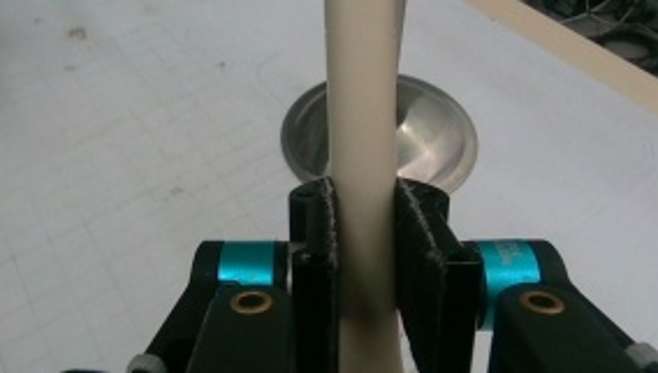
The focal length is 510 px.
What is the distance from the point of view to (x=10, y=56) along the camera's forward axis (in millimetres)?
456

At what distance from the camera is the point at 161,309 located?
0.295 meters

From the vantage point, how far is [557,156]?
376 millimetres

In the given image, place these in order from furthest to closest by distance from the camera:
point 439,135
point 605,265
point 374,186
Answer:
1. point 439,135
2. point 605,265
3. point 374,186

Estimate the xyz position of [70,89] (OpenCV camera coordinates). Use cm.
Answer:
(-22.1, -8.3, 42.6)

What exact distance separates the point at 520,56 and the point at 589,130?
0.100 m

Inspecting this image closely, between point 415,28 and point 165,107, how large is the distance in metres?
0.242

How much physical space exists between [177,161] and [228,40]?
15.5cm

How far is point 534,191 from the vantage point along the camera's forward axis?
355mm

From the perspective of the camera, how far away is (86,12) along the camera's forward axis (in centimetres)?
50.2

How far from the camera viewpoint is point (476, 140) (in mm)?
382

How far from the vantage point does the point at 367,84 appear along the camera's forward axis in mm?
93

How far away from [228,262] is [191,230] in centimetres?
26.2

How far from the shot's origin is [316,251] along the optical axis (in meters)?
0.077

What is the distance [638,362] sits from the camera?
6.2 centimetres

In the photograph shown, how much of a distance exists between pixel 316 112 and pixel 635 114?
0.828ft

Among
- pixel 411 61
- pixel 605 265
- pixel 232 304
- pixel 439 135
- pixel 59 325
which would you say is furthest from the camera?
pixel 411 61

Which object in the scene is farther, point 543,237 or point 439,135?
point 439,135

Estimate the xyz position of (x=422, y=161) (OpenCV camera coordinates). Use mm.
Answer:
(67, -18, 364)

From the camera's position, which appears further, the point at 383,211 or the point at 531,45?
the point at 531,45

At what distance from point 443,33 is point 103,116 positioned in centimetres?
31.1

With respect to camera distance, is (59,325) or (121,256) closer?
(59,325)

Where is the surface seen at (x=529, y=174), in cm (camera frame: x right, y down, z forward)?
(14.3, -0.8, 36.4)
